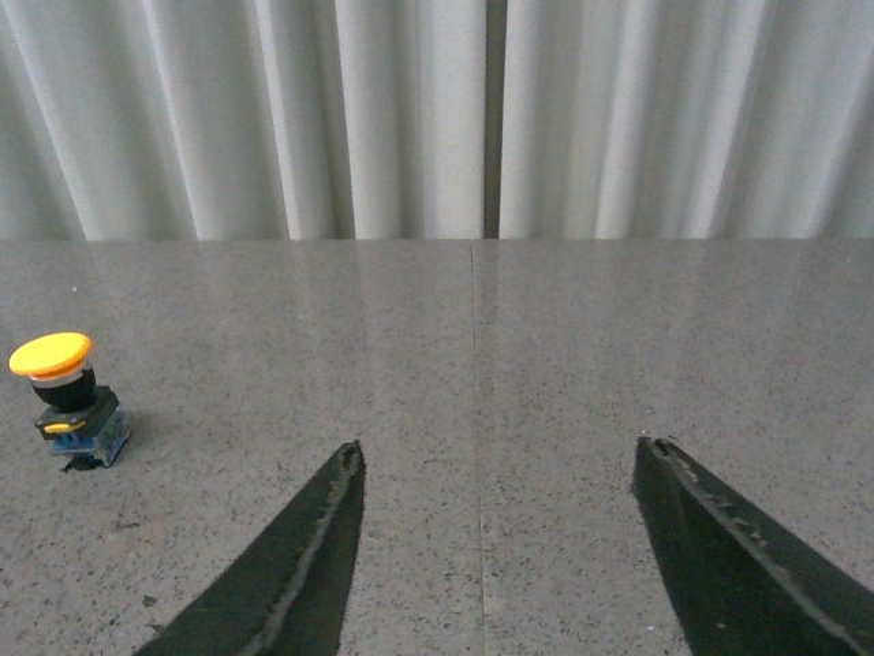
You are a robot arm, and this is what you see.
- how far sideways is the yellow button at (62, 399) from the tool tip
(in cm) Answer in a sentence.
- Laterally, the yellow button at (62, 399) lies away from the gripper tips by 22 cm to the left.
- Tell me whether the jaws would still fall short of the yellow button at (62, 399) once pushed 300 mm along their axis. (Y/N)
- N
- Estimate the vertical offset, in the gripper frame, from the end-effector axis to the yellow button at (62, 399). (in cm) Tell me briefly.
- It's 11 cm down.
